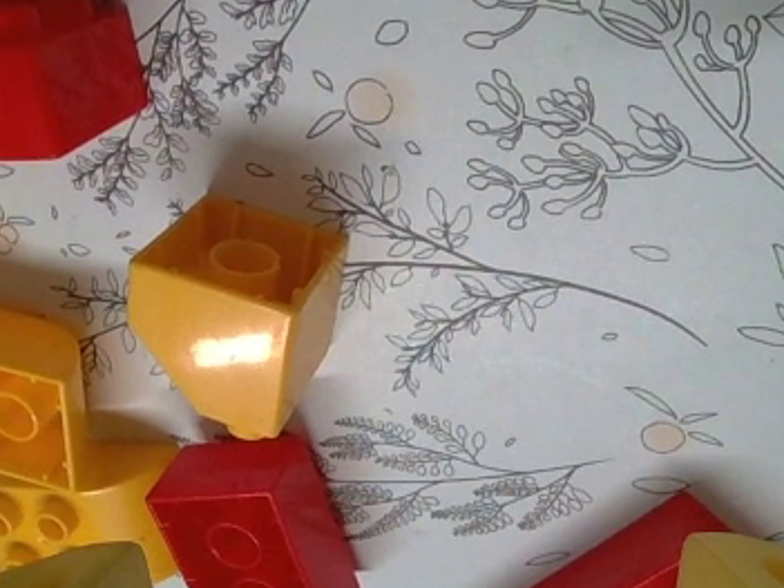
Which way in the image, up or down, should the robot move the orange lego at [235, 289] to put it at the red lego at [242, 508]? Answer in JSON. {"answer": "down"}
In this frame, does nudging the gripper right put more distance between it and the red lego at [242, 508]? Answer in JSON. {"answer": true}
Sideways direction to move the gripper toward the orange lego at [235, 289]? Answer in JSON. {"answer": "left"}
